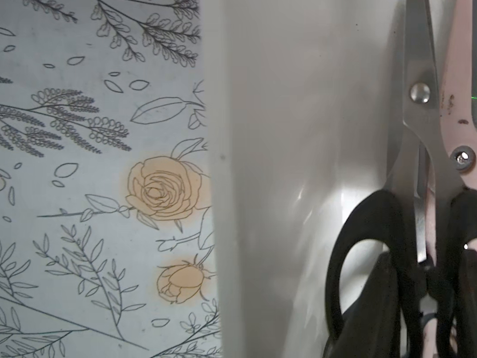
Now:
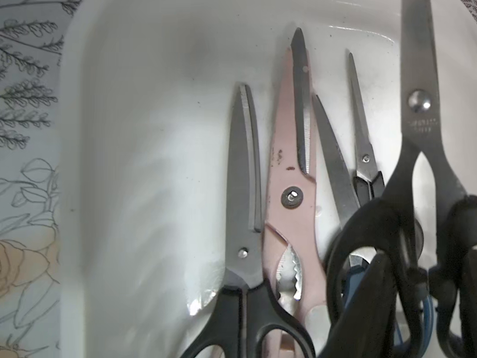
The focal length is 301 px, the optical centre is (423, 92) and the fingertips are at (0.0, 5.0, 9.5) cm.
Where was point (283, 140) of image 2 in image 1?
[455, 82]
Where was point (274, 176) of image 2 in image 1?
[443, 129]
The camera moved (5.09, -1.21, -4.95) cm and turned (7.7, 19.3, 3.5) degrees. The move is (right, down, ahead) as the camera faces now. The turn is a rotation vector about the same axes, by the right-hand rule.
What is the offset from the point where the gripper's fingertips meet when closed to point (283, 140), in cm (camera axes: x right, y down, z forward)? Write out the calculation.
Match in image 1: (455, 82)
Lens distortion: small
Without the rotation = (455, 82) rotated by (-7.7, -19.3, -3.5) degrees = (353, 124)
Parallax in x = 353 - 283 = 70 px
Pixels from centre = 353 - 423 = -70 px
Depth = (focal length × move right - pixels from centre × move ahead) / parallax = (301 × 5.09 - (-70) × (-4.95)) / 70 = (1532.09 - 346.5) / 70 = 1185.59 / 70 = 16.9 cm
Right of the camera ≈ -7.9 cm
Down from the camera ≈ 2.5 cm
From the fingertips = (right, down, depth) - fingertips = (-7.9, 2.5, 16.9) - (0.0, 5.0, 9.5) = (-7.9, -2.5, 7.4) cm
Would closing now pinch that exact spot? no
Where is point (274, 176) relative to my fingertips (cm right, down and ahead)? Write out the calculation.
Match in image 1: (443, 129)
Lens distortion: small
Without the rotation = (443, 129) rotated by (-7.7, -19.3, -3.5) degrees = (342, 175)
Parallax in x = 342 - 274 = 68 px
Pixels from centre = 342 - 423 = -81 px
Depth = (focal length × move right - pixels from centre × move ahead) / parallax = (301 × 5.09 - (-81) × (-4.95)) / 68 = (1532.09 - 400.95) / 68 = 1131.14 / 68 = 16.6 cm
Right of the camera ≈ -8.2 cm
Down from the camera ≈ 4.3 cm
From the fingertips = (right, down, depth) - fingertips = (-8.2, 4.3, 16.6) - (0.0, 5.0, 9.5) = (-8.2, -0.7, 7.1) cm
Would closing now pinch that exact spot? no
